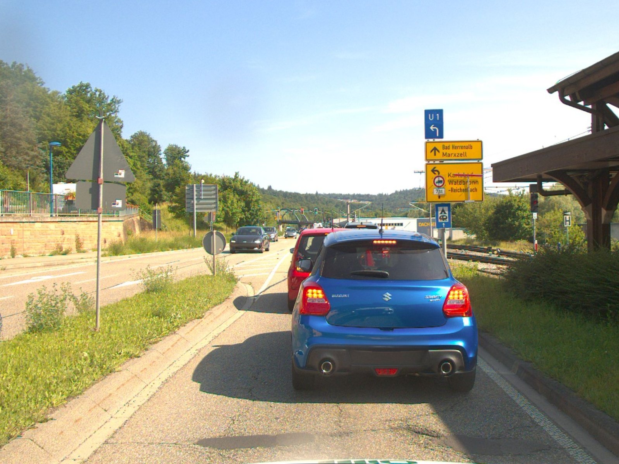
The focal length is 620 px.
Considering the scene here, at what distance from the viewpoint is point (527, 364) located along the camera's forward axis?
6529 mm

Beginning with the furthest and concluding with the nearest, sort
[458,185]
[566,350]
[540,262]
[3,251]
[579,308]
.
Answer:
[3,251] > [458,185] > [540,262] > [579,308] > [566,350]

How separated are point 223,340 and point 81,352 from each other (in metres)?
2.42

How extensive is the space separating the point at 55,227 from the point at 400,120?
57.4 ft

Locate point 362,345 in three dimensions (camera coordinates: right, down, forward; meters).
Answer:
(0.46, 0.95, 5.45)

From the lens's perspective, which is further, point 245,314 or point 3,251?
point 3,251

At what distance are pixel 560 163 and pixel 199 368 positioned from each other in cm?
782

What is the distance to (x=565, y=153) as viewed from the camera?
36.7ft

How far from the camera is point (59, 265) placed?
23297 millimetres

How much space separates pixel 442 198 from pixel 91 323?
43.2 feet

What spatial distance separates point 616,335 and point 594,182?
20.0ft

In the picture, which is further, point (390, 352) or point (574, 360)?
point (574, 360)

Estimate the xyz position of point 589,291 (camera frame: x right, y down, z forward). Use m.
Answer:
(4.21, 0.86, 9.25)

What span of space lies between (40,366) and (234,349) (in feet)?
8.14

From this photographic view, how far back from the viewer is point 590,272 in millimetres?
9121

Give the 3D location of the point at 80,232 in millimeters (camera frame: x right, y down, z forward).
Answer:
(-11305, 51, 31315)

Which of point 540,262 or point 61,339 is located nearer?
point 61,339

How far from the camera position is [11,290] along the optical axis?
14.8 m

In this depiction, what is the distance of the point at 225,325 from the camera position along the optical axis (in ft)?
31.9

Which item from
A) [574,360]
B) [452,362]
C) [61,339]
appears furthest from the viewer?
[61,339]

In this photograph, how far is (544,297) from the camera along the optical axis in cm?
1077

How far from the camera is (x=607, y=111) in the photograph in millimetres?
13017

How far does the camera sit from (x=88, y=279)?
1798 cm
